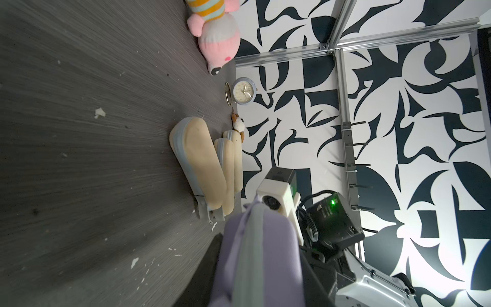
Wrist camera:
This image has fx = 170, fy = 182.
Query: Edge to edge, how wide is the clock (cm)?
Result: 8.5
